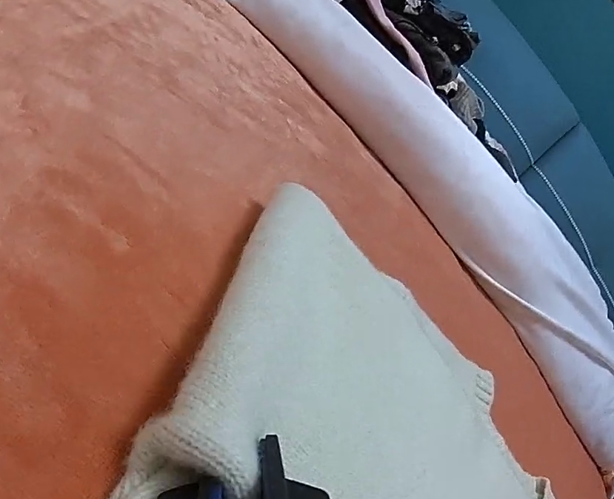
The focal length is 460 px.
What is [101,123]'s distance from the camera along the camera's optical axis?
167 mm

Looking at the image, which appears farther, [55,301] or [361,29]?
[361,29]

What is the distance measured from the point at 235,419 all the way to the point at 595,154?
5.736ft

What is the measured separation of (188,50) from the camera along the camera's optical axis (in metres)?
0.32

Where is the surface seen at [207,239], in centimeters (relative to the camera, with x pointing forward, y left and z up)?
(17.3, 3.8, 0.4)

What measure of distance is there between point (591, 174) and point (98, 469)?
1775 mm

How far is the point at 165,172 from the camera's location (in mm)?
180

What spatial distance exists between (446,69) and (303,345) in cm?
95.1

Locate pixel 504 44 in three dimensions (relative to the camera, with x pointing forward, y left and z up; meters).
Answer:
(1.342, -0.683, 0.719)

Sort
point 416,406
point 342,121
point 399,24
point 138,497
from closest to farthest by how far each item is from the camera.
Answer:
point 138,497
point 416,406
point 342,121
point 399,24

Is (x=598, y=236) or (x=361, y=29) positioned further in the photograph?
(x=598, y=236)

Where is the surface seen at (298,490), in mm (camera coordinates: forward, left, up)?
(85, 1, -49)

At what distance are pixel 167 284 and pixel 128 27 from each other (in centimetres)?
21.6

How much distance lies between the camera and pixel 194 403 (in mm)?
97

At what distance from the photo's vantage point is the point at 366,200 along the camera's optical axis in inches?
17.30

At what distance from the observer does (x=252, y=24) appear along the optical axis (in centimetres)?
64.8

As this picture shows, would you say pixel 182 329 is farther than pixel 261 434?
Yes

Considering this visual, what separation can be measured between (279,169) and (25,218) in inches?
7.76

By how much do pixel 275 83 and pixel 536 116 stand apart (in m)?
1.28

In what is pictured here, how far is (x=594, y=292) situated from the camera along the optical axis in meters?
1.04

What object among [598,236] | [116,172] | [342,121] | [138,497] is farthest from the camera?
[598,236]

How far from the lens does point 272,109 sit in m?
0.38

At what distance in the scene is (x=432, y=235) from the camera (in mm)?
651
